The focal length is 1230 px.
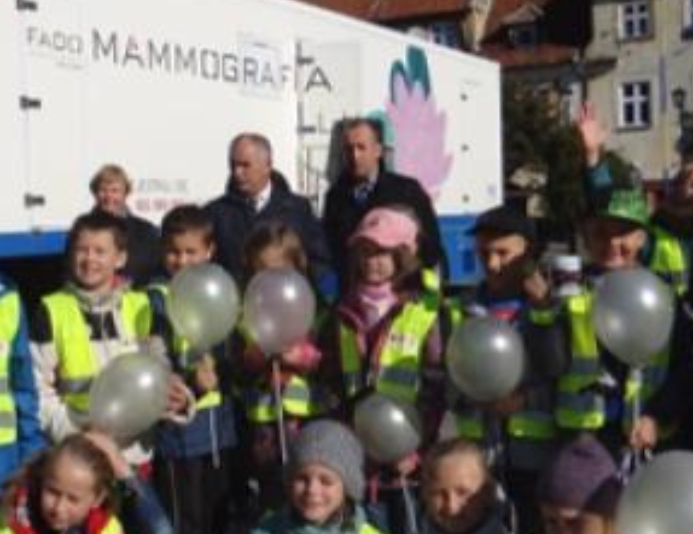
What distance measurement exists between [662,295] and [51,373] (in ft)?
6.28

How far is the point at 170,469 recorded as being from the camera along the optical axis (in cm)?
432

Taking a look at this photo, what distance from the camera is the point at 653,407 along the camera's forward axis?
3.68 m

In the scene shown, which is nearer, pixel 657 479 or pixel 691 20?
pixel 657 479

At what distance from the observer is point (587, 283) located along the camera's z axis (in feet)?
12.6

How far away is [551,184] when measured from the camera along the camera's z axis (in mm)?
28675

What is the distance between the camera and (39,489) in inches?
130

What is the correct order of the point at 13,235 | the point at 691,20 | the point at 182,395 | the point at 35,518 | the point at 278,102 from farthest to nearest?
the point at 691,20
the point at 278,102
the point at 13,235
the point at 182,395
the point at 35,518

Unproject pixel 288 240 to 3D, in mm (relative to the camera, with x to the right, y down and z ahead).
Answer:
(-206, -93, 4316)

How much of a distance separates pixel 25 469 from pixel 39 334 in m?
0.67

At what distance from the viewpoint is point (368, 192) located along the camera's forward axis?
5307mm

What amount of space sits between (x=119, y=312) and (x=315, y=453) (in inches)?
45.7

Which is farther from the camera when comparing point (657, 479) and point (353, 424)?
point (353, 424)

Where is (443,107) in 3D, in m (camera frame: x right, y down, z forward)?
(1.05, -1.75, 13.65)

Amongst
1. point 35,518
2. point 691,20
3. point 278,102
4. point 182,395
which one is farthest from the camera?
point 691,20

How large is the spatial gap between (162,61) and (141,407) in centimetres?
567

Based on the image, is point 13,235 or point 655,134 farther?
point 655,134

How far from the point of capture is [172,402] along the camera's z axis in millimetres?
3892

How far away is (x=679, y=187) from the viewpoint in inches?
173

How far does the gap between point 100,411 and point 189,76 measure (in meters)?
5.92

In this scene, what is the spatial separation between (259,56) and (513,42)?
105ft

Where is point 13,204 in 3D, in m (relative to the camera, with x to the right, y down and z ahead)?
(-2.06, -0.39, 7.47)

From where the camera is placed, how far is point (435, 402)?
156 inches
